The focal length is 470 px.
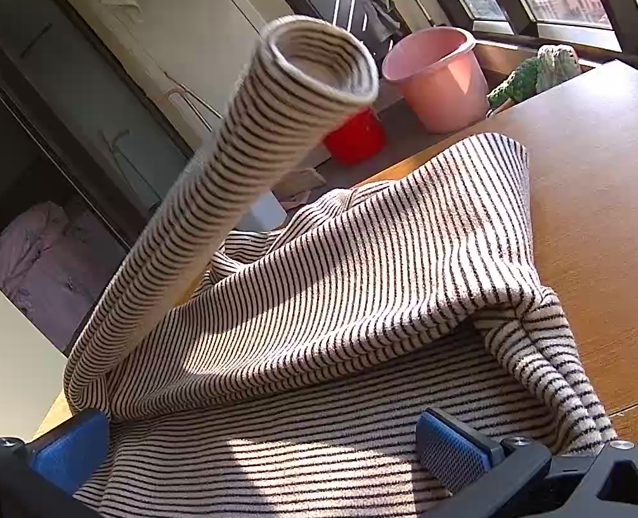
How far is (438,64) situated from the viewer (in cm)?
161.8

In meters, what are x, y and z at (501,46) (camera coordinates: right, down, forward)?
(0.730, -0.838, 1.624)

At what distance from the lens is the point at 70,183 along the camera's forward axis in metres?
1.460

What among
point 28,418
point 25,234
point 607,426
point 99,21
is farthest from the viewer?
point 99,21

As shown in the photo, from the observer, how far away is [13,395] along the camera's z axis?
0.705 metres

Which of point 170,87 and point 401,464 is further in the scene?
point 170,87

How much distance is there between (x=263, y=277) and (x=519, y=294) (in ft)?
0.449

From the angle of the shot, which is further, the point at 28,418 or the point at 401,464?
the point at 28,418

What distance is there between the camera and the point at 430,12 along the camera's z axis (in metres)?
2.058

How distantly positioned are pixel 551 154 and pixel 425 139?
1.708 m

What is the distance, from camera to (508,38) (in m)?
1.589

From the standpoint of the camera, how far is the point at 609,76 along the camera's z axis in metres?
0.279

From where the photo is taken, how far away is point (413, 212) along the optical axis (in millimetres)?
184

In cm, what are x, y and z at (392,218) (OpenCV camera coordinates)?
(2.9, -1.6, 18.8)

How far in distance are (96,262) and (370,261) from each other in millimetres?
2217

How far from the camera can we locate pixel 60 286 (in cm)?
181.5

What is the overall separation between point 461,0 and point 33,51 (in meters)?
2.065

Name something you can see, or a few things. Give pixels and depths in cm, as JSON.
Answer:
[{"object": "striped knit sweater", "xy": [350, 303], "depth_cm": 17.1}]
